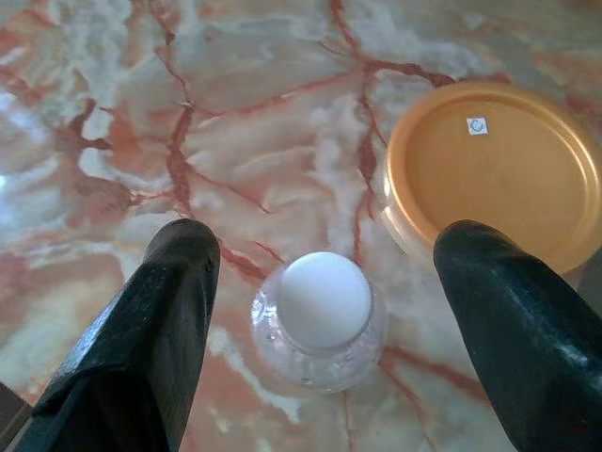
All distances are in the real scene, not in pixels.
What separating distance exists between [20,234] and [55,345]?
0.085 metres

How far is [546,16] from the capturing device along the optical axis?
33.8 cm

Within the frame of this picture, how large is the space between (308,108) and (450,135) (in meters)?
0.116

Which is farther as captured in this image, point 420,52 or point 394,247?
point 420,52

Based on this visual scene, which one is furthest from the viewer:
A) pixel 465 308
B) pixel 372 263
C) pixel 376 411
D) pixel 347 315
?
pixel 372 263

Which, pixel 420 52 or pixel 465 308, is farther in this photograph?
pixel 420 52

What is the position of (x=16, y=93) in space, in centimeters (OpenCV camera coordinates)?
(-23.3, -10.5, 30.6)

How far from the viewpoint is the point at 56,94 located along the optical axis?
1.001 feet

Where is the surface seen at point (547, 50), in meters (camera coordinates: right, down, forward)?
(0.209, -0.148, 0.322)

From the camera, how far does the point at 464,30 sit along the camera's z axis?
0.331 metres

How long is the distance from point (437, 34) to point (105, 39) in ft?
0.950

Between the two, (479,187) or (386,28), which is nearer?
(479,187)

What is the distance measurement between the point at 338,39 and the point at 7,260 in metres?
0.303

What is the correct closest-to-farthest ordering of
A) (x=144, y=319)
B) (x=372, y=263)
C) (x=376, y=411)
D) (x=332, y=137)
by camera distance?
(x=144, y=319), (x=376, y=411), (x=372, y=263), (x=332, y=137)

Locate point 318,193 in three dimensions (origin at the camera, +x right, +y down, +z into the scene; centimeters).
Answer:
(1.0, -2.1, 26.9)

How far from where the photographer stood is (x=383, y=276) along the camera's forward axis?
0.247 m

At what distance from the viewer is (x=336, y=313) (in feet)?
0.353

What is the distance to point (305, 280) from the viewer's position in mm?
111

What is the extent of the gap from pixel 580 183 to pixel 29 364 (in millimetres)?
341

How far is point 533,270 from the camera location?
70 millimetres

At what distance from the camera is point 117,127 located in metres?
0.292

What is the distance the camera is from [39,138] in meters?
0.289

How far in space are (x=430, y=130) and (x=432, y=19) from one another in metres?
0.172
